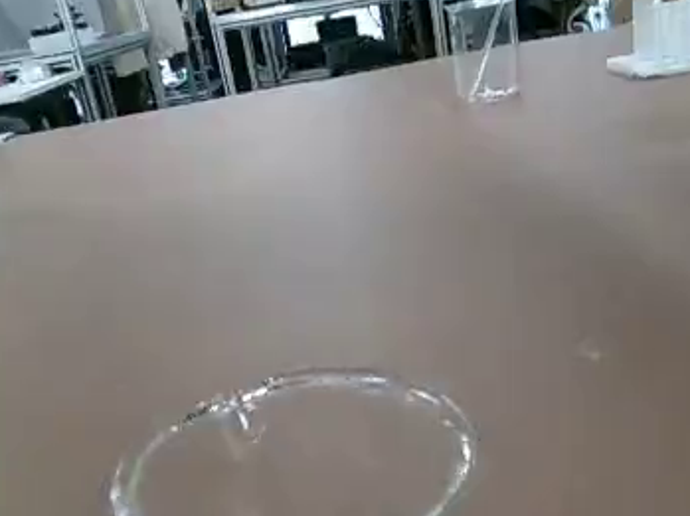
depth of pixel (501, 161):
56.4 centimetres
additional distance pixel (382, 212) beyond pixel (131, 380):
16.7 centimetres
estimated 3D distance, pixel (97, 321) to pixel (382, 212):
19.0 centimetres
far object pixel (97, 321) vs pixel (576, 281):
pixel (97, 321)
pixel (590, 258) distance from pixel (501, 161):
20.8 centimetres
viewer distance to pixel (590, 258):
36.8 centimetres
